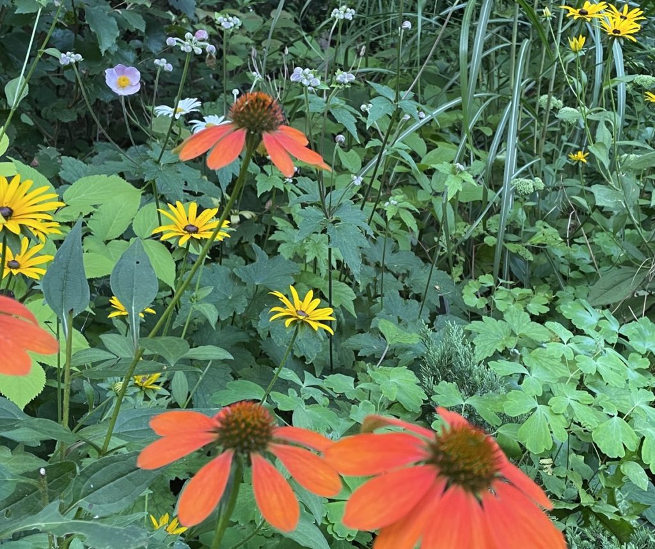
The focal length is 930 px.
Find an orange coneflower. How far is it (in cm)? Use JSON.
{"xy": [247, 444], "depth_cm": 40.7}
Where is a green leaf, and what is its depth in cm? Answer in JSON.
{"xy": [67, 279], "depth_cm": 59.3}
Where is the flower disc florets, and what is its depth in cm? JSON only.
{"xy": [466, 458], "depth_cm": 37.6}
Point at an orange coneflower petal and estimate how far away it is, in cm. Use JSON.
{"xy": [375, 454], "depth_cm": 36.6}
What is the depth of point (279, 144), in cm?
49.7
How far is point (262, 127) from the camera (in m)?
0.50
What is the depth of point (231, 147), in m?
0.48
